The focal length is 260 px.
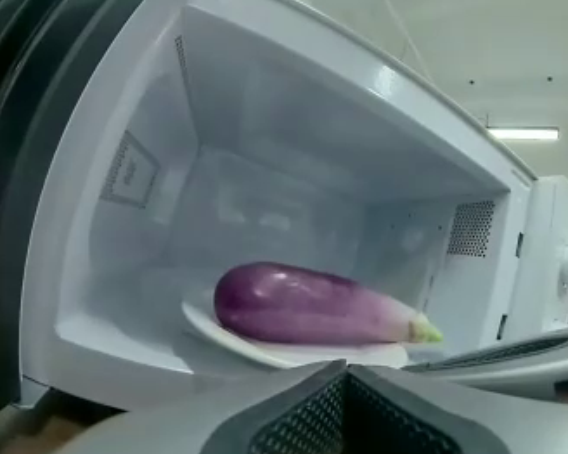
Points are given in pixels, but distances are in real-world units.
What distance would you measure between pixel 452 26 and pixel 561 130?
241.1cm

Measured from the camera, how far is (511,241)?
0.172 meters

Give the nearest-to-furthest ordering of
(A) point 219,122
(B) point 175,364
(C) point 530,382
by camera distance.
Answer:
1. (C) point 530,382
2. (B) point 175,364
3. (A) point 219,122

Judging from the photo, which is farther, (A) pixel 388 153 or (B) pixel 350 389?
(A) pixel 388 153

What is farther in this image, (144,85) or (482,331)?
(482,331)

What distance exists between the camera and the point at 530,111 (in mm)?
2434

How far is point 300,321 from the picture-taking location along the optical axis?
145 mm

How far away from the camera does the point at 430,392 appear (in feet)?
0.215

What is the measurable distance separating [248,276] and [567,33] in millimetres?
3723

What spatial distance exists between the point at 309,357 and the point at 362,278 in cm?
25.4

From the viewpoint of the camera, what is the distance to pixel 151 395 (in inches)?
4.54

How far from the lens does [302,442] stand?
0.237 feet

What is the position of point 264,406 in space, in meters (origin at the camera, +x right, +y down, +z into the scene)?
(-0.008, 0.055, 0.073)

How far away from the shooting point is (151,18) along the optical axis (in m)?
0.109

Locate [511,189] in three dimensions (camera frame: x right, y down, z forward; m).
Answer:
(0.195, -0.034, 0.171)

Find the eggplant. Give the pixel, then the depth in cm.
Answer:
[310,305], 14.7 cm

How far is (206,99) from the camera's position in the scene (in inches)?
8.72

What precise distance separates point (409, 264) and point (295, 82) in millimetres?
228
